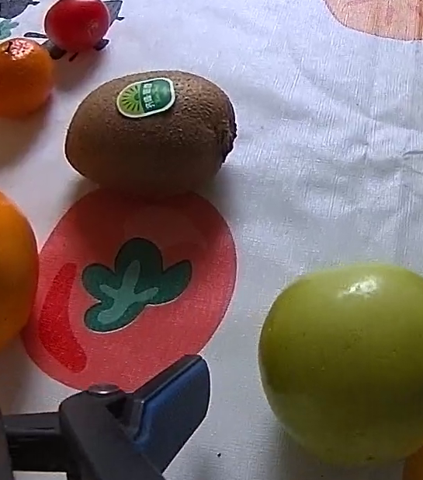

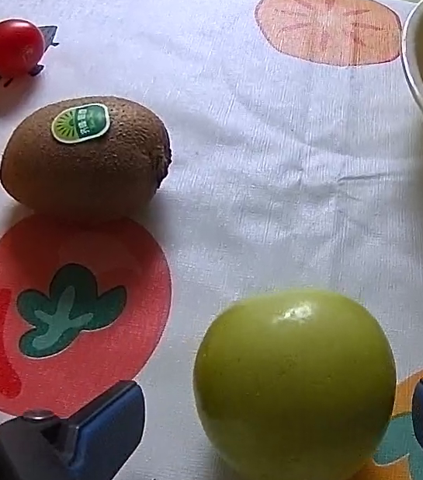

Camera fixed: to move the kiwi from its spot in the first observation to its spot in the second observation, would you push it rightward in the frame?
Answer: no
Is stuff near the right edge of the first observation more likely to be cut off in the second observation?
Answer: no
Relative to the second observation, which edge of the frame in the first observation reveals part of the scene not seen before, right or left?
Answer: left
